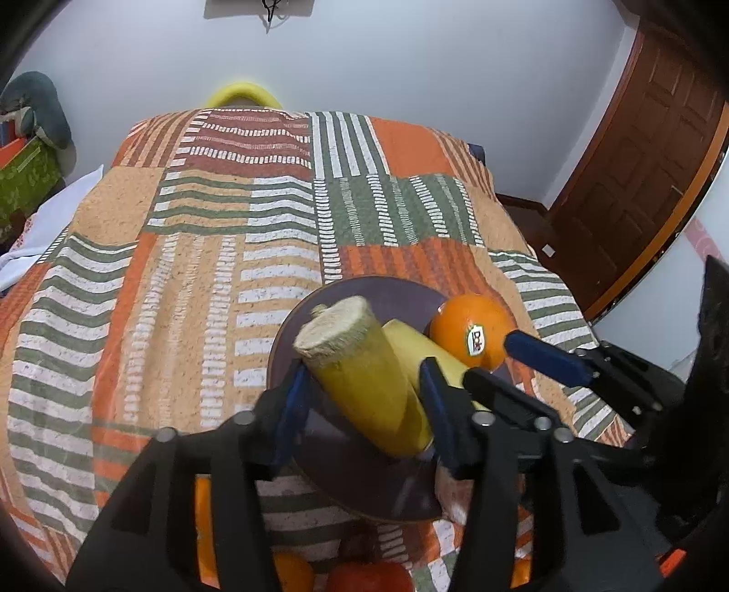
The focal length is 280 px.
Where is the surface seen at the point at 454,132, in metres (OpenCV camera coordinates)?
(0.458, -0.841, 1.235)

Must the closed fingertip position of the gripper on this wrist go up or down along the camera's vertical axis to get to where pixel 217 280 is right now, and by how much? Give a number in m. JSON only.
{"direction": "up", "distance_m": 0.046}

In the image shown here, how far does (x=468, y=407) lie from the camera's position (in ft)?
0.268

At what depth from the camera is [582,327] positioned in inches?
11.66

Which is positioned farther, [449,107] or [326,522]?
[449,107]

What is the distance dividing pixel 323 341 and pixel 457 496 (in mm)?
124

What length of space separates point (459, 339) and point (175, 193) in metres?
0.324

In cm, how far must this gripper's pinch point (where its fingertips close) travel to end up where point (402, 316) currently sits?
10.5

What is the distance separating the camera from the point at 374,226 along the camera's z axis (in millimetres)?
309

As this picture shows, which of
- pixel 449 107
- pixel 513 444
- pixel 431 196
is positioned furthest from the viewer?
pixel 449 107

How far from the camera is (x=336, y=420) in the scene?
168 millimetres

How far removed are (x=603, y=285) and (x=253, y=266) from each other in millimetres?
2043

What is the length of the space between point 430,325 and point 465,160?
0.368 m

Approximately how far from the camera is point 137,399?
13.3cm

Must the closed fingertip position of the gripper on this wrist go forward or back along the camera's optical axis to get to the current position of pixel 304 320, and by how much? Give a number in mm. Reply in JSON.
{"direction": "forward", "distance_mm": 62}

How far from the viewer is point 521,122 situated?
3.995 feet

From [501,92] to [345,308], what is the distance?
158.1 centimetres

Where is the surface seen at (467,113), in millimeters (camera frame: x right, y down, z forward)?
(516, -920, 1145)

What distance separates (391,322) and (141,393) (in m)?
0.188

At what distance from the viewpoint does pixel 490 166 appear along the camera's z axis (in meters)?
1.470

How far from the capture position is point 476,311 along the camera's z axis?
0.628ft

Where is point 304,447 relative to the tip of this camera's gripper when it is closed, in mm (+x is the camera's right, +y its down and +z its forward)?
(-35, 55, 13)

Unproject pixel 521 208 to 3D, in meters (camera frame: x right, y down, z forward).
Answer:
(1.159, -0.639, 1.800)

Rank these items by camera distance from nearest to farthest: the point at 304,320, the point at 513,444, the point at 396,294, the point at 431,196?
the point at 513,444 → the point at 304,320 → the point at 396,294 → the point at 431,196

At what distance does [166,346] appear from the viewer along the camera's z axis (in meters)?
0.168

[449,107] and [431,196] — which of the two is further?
[449,107]

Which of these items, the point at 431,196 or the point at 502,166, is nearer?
the point at 431,196
